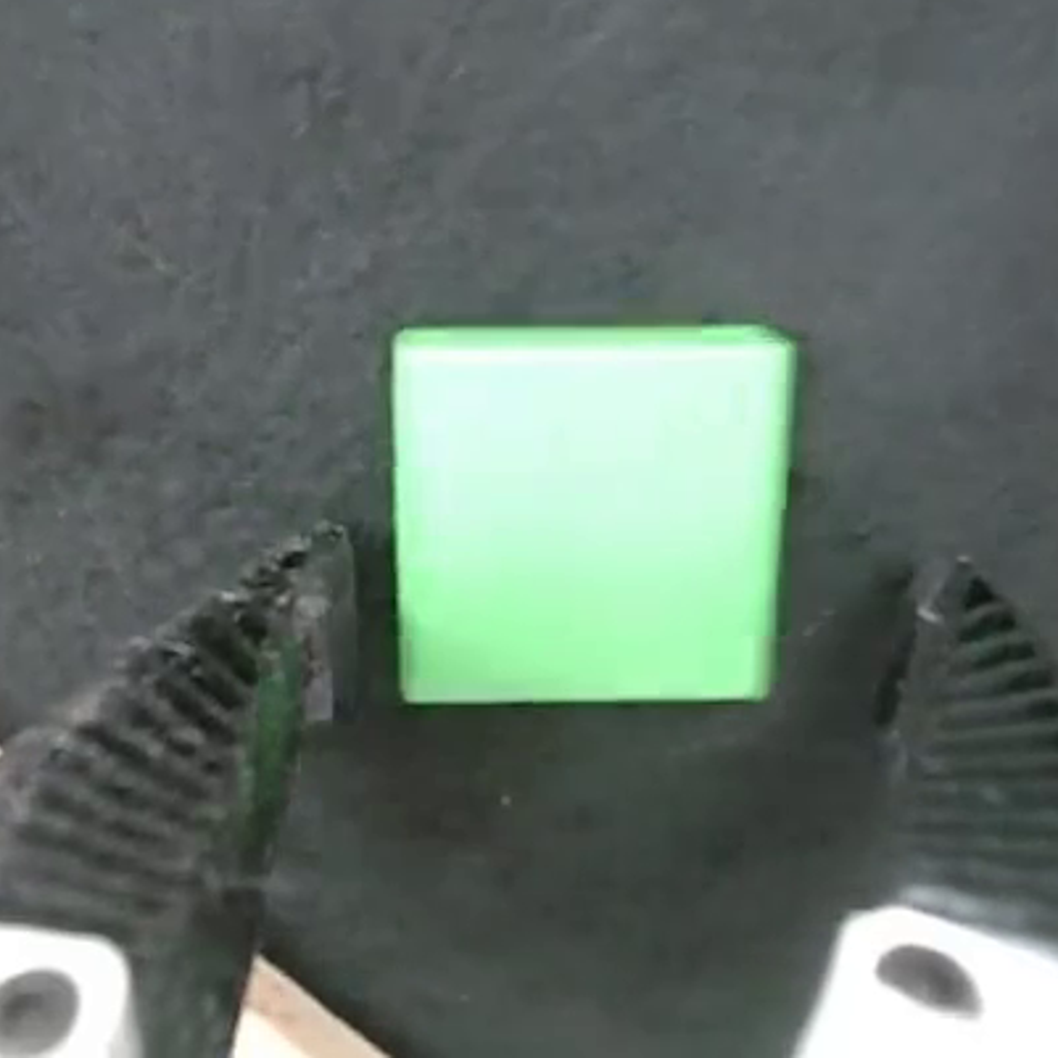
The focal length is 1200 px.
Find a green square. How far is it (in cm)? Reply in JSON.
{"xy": [592, 476], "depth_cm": 11.1}
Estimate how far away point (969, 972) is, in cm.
7.3
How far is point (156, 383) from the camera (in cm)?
11.6
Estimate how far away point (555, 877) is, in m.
0.134
